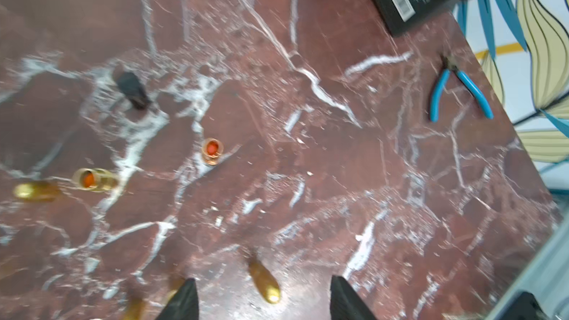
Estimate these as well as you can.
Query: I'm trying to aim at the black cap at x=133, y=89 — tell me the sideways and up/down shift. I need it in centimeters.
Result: Roughly 12.3 centimeters to the left and 3.4 centimeters up.
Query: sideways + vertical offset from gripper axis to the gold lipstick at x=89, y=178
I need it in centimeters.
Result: Aligning the claw with the gold lipstick at x=89, y=178 in the gripper's own frame takes 14.3 centimeters to the left and 2.0 centimeters down.
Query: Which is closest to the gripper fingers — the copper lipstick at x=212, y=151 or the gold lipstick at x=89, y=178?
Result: The copper lipstick is the nearer one.
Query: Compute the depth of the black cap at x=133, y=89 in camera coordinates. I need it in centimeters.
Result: 22.6 centimeters from the camera.
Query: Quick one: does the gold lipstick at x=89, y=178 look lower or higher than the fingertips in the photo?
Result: In the photo, the gold lipstick at x=89, y=178 appears higher than the fingertips.
